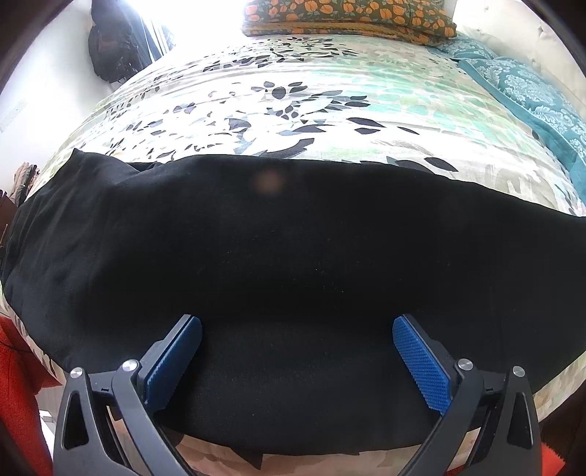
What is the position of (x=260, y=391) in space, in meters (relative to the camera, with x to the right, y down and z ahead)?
(-0.016, 0.064, 0.088)

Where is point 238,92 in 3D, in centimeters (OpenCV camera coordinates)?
(-8.4, -23.3, 26.2)

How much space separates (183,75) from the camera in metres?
0.374

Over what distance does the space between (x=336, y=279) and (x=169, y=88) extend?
0.527 m

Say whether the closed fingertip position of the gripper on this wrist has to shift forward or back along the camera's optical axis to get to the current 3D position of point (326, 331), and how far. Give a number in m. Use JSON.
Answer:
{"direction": "back", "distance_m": 0.026}

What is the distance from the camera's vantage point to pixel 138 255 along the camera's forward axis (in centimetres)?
11.3

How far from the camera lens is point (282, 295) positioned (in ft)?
0.356

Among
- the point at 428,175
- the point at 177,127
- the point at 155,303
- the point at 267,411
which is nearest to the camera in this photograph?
the point at 267,411

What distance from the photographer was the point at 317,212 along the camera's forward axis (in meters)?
0.125

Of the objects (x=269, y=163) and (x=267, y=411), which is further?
(x=269, y=163)

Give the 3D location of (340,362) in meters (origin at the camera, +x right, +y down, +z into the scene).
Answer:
(0.021, 0.052, 0.096)

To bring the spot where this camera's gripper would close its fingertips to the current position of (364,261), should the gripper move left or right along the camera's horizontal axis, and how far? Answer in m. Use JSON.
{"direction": "right", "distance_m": 0.034}

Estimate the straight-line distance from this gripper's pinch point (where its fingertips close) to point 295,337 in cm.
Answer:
2.8

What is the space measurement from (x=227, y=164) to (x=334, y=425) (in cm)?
16.3

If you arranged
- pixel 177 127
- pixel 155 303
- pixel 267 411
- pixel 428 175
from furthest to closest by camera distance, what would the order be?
pixel 177 127
pixel 428 175
pixel 155 303
pixel 267 411

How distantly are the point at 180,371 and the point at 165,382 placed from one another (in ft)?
0.045

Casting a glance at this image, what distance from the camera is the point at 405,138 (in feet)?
0.582

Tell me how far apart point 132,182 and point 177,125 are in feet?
0.498

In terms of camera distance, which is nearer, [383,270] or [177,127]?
[383,270]

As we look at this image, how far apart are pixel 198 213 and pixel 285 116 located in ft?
0.509

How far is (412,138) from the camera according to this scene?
0.584ft

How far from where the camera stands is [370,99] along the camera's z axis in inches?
9.12

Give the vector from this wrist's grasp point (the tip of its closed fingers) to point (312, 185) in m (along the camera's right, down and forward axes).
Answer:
(0.009, -0.077, 0.003)

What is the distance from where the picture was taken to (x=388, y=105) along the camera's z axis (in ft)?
0.727

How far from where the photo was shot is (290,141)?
17.8 centimetres

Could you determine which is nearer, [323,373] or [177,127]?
[323,373]

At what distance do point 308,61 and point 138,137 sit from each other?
37.2cm
